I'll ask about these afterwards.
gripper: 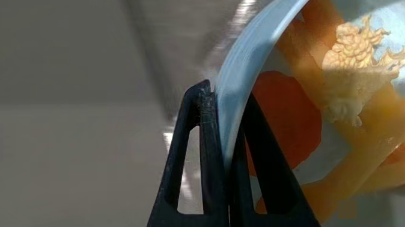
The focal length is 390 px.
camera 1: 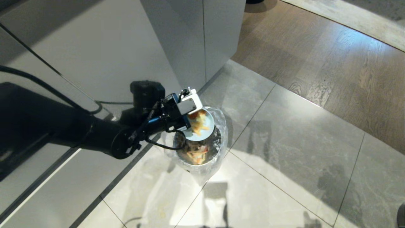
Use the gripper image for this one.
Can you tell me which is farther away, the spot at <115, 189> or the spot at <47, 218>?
The spot at <115, 189>
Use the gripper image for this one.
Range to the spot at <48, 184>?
30.8 centimetres
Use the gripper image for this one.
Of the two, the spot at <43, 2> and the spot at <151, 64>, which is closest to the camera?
The spot at <43, 2>
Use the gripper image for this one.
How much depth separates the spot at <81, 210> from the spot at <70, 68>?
6.6 centimetres
